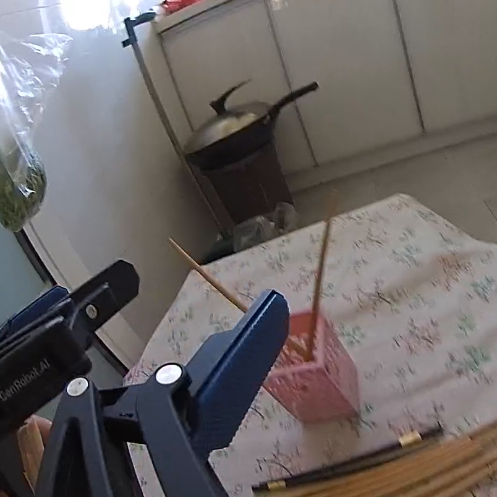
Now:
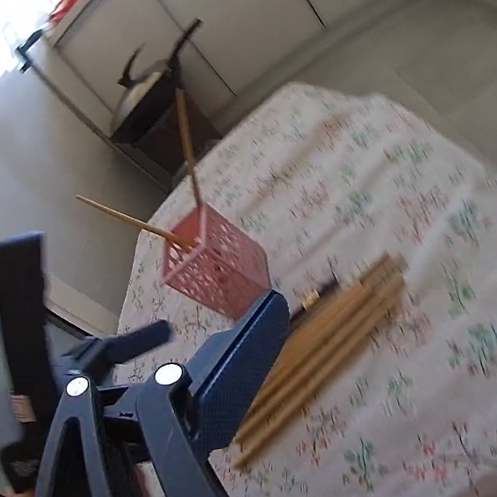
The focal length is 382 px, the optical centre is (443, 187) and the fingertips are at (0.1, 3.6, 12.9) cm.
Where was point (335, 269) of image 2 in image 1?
[441, 417]
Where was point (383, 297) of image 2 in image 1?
[492, 459]
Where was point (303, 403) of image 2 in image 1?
out of view
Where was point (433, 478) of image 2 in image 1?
out of view
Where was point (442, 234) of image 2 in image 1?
out of view
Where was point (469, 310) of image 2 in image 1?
out of view
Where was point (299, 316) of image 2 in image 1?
[392, 451]
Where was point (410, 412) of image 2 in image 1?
out of view
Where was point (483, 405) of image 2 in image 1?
out of view
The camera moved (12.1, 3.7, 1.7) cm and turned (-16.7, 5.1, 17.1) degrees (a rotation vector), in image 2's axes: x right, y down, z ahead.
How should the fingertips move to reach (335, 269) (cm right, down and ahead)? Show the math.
In image 1: (441, 417)
Lens distortion: too large to triangulate
Estimated depth ≈ 35.1 cm
Right of the camera ≈ -10.3 cm
Down from the camera ≈ 7.9 cm
From the fingertips = (right, down, depth) - fingertips = (-10.3, 7.9, 35.1) - (0.1, 3.6, 12.9) = (-10.4, 4.3, 22.2) cm
Would closing now pinch that exact spot? no
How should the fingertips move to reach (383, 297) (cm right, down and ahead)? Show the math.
In image 1: (492, 459)
Lens distortion: too large to triangulate
Estimated depth ≈ 31.1 cm
Right of the camera ≈ -5.0 cm
Down from the camera ≈ 9.3 cm
From the fingertips = (right, down, depth) - fingertips = (-5.0, 9.3, 31.1) - (0.1, 3.6, 12.9) = (-5.1, 5.7, 18.2) cm
Would closing now pinch that exact spot? no
